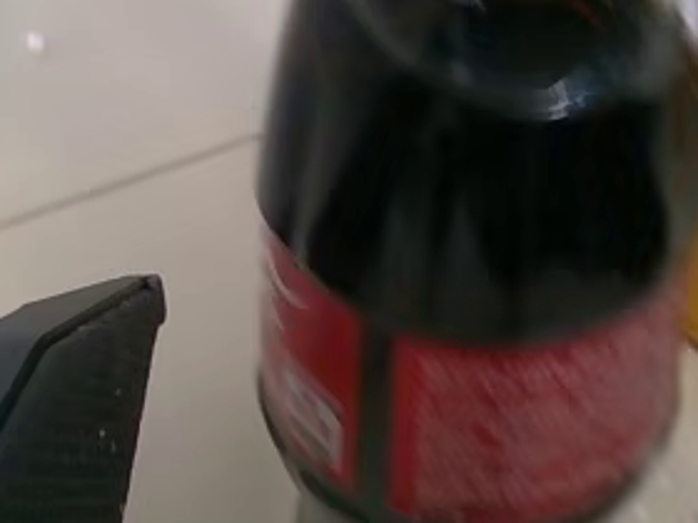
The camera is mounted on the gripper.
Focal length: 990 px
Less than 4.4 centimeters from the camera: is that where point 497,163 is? No.
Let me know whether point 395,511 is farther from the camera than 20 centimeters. No.
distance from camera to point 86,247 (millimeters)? 250 millimeters.
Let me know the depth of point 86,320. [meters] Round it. 0.09 meters.
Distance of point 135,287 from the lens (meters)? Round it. 0.10 meters.
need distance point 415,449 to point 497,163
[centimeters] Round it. 4 centimeters.
